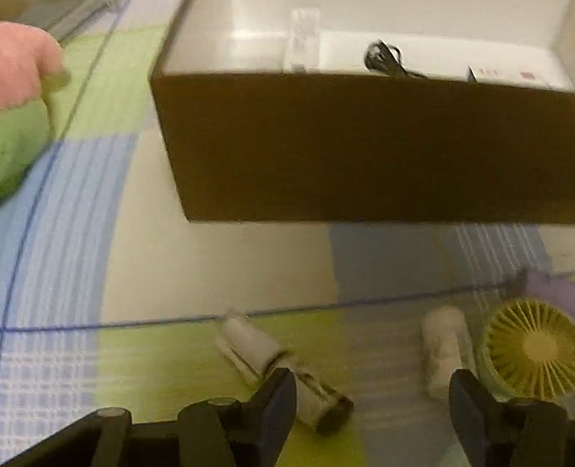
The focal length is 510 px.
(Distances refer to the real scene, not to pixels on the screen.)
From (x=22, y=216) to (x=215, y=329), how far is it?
181 mm

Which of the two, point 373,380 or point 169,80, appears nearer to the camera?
point 169,80

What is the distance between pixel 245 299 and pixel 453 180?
0.14 m

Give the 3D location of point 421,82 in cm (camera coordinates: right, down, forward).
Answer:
(6.4, -7.5, 23.6)

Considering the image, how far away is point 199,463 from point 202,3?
0.33 meters

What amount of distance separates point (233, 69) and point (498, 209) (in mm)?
262

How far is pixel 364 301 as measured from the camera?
0.30m

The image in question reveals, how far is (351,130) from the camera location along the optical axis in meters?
0.27

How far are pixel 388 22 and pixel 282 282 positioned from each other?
29.7 cm

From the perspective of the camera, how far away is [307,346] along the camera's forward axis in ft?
0.93

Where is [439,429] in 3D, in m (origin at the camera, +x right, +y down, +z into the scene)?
(0.079, 0.104, 0.248)

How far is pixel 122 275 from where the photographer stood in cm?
31.5

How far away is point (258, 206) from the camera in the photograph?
322 millimetres

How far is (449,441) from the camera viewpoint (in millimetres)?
243

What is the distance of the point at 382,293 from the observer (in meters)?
0.30

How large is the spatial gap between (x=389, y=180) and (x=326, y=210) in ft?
0.15

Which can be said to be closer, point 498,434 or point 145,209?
point 498,434

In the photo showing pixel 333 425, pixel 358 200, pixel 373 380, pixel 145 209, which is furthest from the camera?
pixel 145 209

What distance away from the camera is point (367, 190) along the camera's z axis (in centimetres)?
30.5

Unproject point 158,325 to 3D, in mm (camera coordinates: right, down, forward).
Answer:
(-78, 53, 294)

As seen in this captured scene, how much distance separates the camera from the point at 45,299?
0.30 metres

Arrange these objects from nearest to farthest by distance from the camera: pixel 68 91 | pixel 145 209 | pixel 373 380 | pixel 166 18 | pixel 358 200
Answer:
pixel 373 380
pixel 358 200
pixel 145 209
pixel 68 91
pixel 166 18

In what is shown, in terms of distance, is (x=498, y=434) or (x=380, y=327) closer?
(x=498, y=434)
